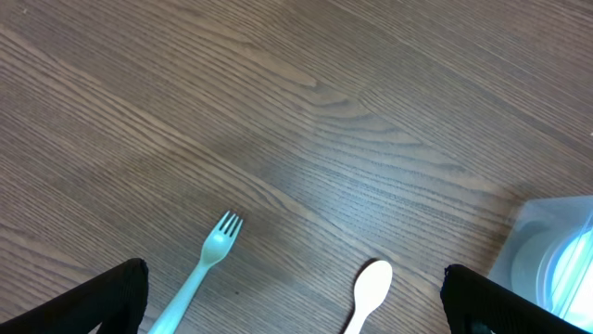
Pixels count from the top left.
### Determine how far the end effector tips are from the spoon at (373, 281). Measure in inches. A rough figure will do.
9 in

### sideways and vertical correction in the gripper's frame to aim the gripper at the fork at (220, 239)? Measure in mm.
75 mm to the left and 122 mm down

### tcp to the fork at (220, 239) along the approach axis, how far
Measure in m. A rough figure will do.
0.17 m

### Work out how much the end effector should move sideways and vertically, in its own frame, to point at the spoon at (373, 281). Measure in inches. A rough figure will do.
3 in to the right and 7 in down

